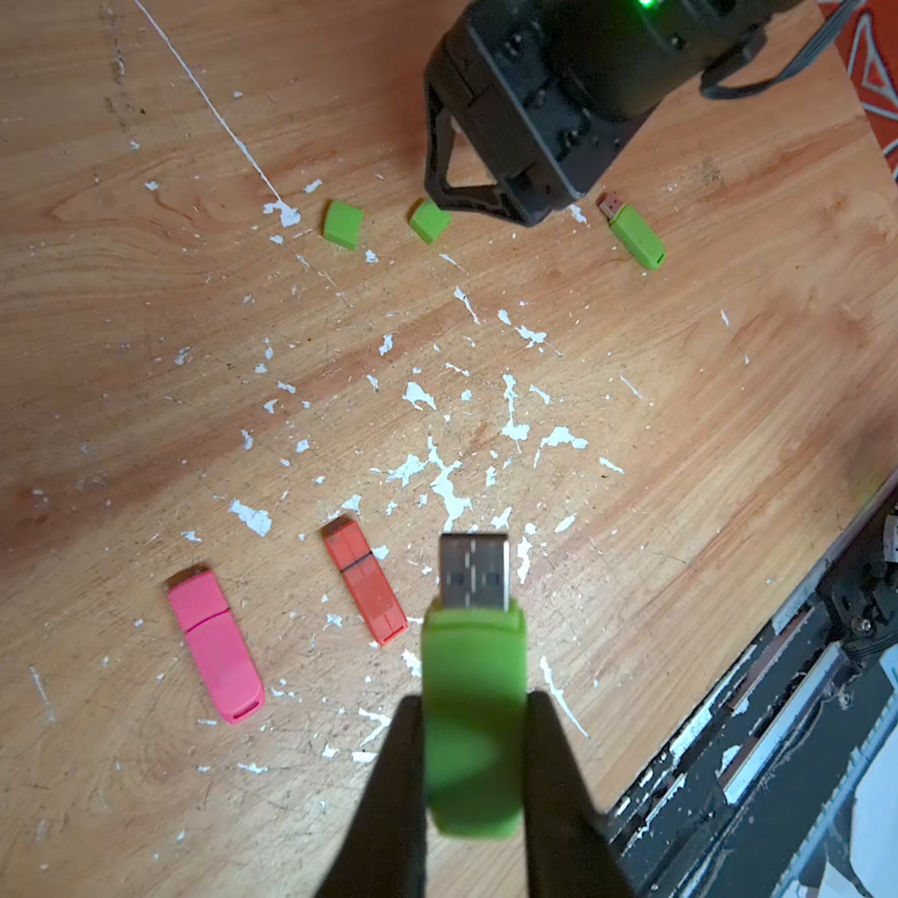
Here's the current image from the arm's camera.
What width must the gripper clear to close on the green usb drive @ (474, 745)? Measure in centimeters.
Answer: Approximately 1.8 centimeters.
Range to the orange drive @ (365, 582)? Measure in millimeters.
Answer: Roughly 236 millimeters.
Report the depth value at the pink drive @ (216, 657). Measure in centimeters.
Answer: Its depth is about 20.9 centimeters.
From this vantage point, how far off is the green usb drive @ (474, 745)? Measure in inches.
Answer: Roughly 3.4 inches from the viewpoint.
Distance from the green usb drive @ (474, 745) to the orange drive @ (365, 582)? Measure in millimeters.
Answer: About 161 millimeters.
